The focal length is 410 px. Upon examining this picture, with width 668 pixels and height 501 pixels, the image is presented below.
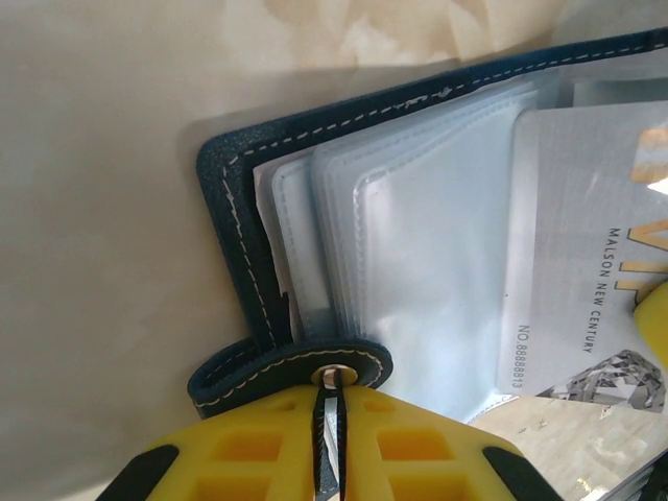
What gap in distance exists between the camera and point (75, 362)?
0.232 feet

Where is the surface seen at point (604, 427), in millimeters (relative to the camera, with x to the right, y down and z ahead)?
(152, 95, 222)

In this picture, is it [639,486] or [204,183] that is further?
[639,486]

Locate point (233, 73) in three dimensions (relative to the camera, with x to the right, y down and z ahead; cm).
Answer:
(-1.5, -2.9, 6.5)

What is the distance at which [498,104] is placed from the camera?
81 millimetres

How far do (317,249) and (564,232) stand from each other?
0.059 meters

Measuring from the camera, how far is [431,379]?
100 mm

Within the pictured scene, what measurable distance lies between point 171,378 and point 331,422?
3.7 centimetres

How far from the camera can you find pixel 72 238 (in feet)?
0.207

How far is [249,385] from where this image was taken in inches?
3.13

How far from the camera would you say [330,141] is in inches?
2.86

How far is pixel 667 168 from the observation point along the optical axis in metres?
0.082

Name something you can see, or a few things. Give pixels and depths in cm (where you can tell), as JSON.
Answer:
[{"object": "silver card", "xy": [585, 240], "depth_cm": 9.3}, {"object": "clear plastic sleeves", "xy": [418, 261]}]

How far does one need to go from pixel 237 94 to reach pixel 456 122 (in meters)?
0.040

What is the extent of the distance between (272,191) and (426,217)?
3.0 centimetres

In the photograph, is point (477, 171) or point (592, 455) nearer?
point (477, 171)

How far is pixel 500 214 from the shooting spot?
0.090 meters

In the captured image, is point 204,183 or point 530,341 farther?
point 530,341
